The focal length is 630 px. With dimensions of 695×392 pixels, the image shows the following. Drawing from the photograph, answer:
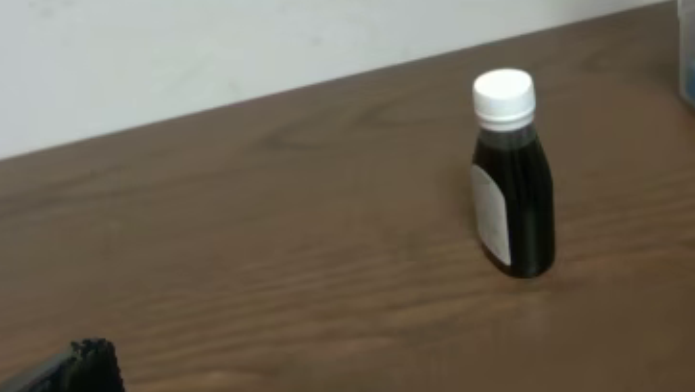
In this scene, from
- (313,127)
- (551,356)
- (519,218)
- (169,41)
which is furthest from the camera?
(169,41)

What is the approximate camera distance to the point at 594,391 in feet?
0.909

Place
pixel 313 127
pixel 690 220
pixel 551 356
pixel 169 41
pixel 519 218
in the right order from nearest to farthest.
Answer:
pixel 551 356, pixel 519 218, pixel 690 220, pixel 313 127, pixel 169 41

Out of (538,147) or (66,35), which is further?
(66,35)

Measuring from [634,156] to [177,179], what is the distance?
351 mm

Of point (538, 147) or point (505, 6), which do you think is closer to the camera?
point (538, 147)

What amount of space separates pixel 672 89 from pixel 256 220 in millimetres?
336

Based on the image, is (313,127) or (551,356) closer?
(551,356)

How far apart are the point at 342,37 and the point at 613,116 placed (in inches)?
10.44

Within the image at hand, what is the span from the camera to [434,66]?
1.962 ft

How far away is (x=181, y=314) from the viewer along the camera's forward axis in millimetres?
384

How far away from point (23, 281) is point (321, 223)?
0.208 metres

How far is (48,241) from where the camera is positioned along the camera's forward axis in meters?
0.485

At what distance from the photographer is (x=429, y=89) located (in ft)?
1.826

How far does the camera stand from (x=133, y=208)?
19.63 inches

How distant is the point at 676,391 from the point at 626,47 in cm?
37.1

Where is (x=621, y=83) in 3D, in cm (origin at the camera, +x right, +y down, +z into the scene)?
(22.7, -9.3, 49.3)

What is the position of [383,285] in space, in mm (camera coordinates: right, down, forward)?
(21, 51, 364)

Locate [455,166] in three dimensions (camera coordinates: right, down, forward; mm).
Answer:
(79, -22, 448)

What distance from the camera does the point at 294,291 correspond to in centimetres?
37.8

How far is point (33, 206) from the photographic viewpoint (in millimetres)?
537

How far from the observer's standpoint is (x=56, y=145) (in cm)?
62.7

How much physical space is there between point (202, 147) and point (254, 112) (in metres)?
0.065
